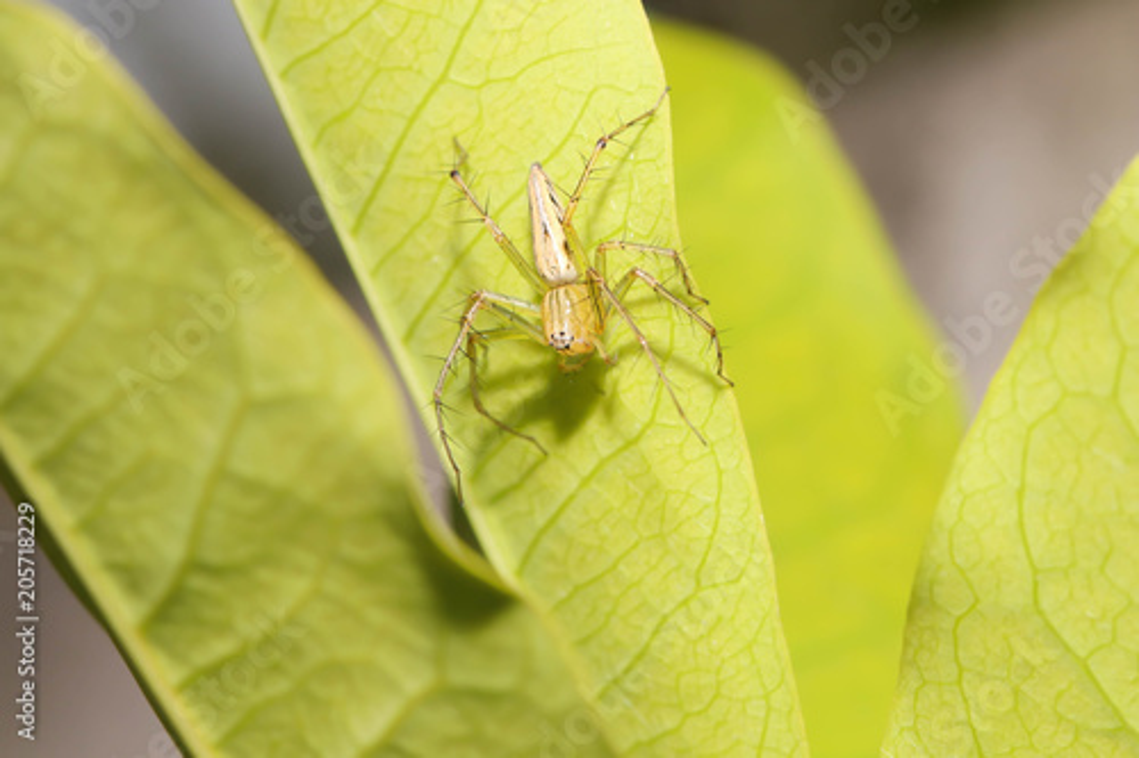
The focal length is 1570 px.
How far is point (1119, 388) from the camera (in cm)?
4.6
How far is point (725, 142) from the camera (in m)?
0.06
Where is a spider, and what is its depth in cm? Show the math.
Position in the image: (563, 292)
Endpoints: (445, 451), (664, 92)
Span in pixels = √((664 - 445)² + (451 - 92)²) = 421 px
Actual span ≈ 1.7 cm
Distance = focal length · actual span / span in pixels = 1570 · 1.7 / 421 = 6.3 cm
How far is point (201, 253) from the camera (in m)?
0.04
